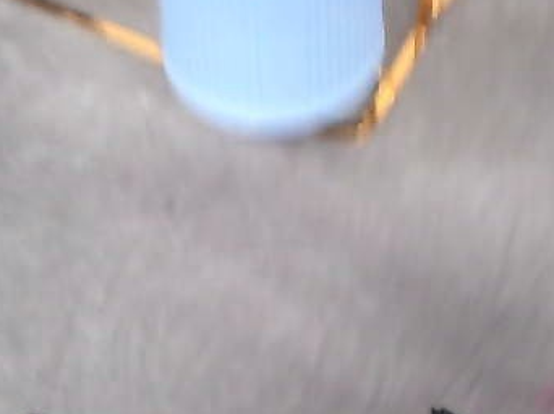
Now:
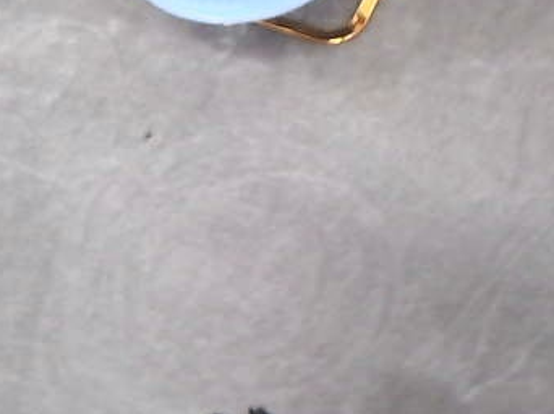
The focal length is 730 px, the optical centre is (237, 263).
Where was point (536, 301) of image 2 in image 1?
[511, 395]
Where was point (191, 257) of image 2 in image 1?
[204, 326]
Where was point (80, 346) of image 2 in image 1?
[96, 401]
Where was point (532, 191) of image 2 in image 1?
[514, 292]
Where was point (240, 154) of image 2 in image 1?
[254, 232]
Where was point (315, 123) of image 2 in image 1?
[324, 209]
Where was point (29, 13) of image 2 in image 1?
[67, 77]
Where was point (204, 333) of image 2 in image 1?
[211, 399]
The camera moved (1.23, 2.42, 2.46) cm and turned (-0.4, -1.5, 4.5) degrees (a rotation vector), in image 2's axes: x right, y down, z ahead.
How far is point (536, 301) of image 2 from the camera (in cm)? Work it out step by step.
Same point in image 1: (511, 395)
Lens distortion: small
Corrected for the turn = (511, 395) rotated by (0.4, 1.5, -4.5) degrees = (542, 368)
Disparity in y = 368 - 301 = 67 px
Pixels from centre = 368 - 263 = 105 px
Depth = (focal length × move down - pixels from centre × move ahead) / disparity = (730 × 2.42 - 105 × 2.46) / 67 = (1766.6 - 258.3) / 67 = 1508.3 / 67 = 22.5 cm
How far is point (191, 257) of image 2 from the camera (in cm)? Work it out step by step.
Same point in image 1: (204, 326)
Lens distortion: small
Corrected for the turn = (204, 326) rotated by (0.4, 1.5, -4.5) degrees = (228, 322)
Disparity in y = 322 - 257 = 65 px
Pixels from centre = 322 - 263 = 59 px
Depth = (focal length × move down - pixels from centre × move ahead) / disparity = (730 × 2.42 - 59 × 2.46) / 65 = (1766.6 - 145.14) / 65 = 1621.46 / 65 = 24.9 cm
